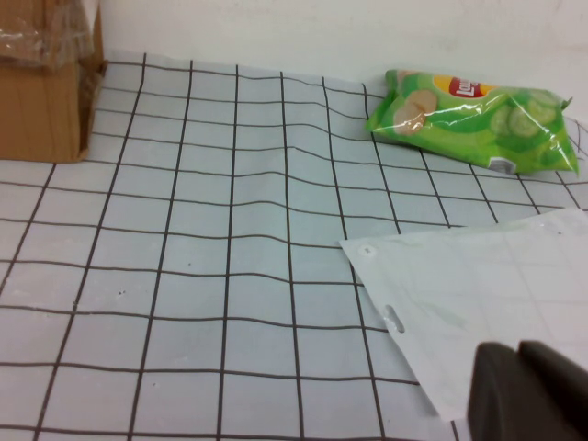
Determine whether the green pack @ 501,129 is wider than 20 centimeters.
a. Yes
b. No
b

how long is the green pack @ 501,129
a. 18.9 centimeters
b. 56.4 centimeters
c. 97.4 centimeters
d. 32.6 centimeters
a

